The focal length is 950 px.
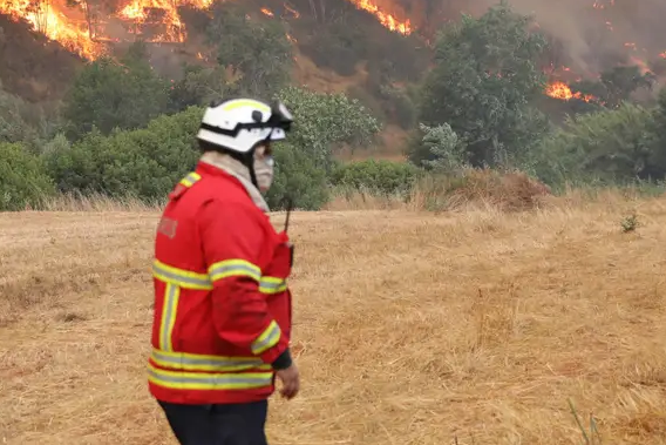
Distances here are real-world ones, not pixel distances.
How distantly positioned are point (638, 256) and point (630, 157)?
40.5 m

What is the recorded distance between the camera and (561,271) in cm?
1077

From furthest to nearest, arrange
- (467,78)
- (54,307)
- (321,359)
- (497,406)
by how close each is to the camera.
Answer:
(467,78), (54,307), (321,359), (497,406)

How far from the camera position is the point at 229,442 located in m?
3.79

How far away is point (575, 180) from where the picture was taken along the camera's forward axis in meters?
38.6

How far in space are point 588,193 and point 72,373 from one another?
1500cm

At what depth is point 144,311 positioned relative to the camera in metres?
10.4

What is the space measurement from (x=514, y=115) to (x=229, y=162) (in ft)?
173

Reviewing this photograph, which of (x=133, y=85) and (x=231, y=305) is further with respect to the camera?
(x=133, y=85)

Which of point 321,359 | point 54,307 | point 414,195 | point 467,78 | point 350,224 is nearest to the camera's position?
point 321,359

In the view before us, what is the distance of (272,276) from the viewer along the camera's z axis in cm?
382

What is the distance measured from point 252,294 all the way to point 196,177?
0.58m

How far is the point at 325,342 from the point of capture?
344 inches

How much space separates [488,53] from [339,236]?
138 feet

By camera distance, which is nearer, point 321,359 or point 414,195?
point 321,359

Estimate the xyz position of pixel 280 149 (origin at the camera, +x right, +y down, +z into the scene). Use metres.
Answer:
(-1.56, -2.18, 28.39)

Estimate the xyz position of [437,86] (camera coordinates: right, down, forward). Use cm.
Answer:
(626, -811, 5633)

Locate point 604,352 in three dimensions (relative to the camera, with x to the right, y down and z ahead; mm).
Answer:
(2114, 1011, 7406)

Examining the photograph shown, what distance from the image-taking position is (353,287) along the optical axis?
36.0 feet

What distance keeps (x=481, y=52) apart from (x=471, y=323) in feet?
160

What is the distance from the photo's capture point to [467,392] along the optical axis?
6.83 metres

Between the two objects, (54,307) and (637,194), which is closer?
(54,307)

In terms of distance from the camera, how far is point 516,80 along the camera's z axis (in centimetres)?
5520
